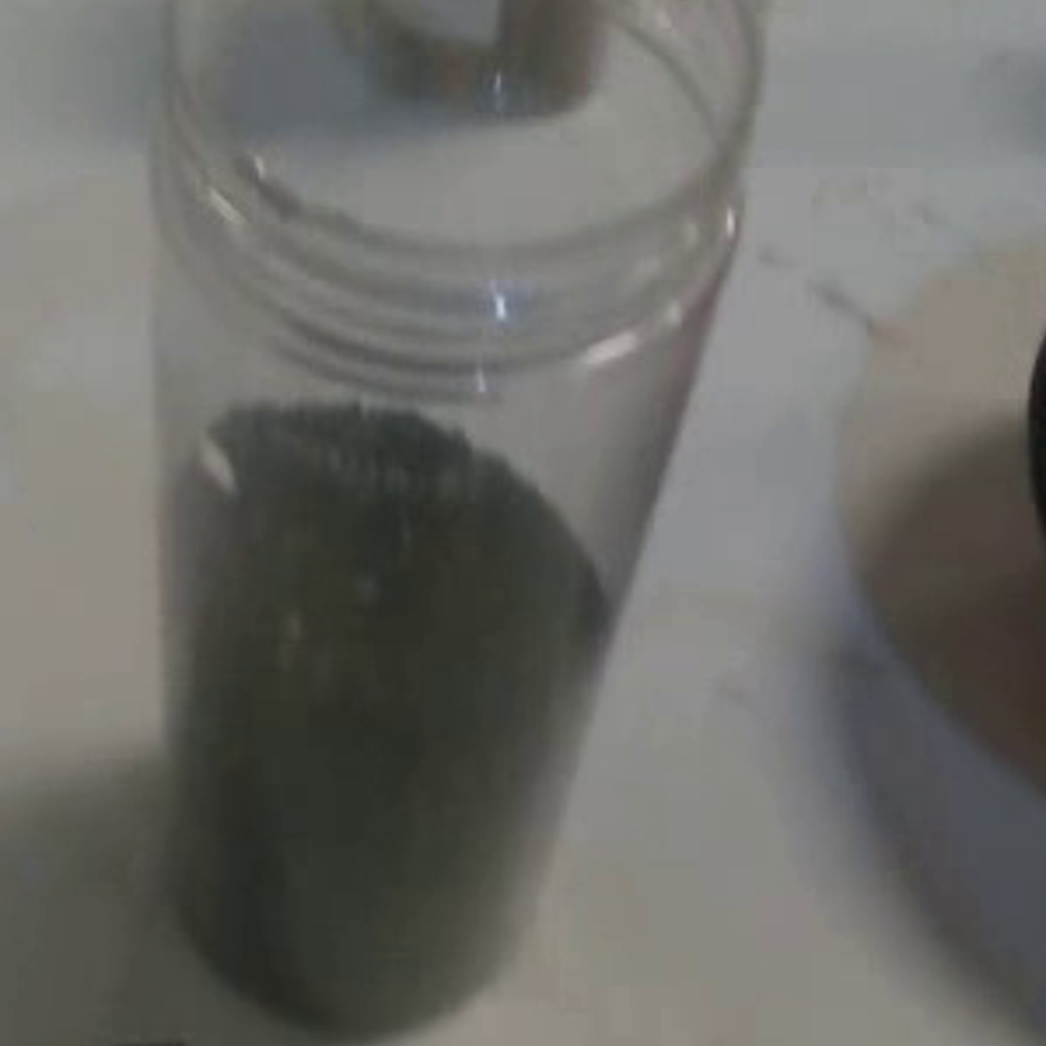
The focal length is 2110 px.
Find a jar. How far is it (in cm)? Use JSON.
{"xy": [449, 246], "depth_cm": 19.4}
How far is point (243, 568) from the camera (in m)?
0.241
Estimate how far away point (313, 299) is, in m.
0.201
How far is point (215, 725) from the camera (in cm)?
27.9
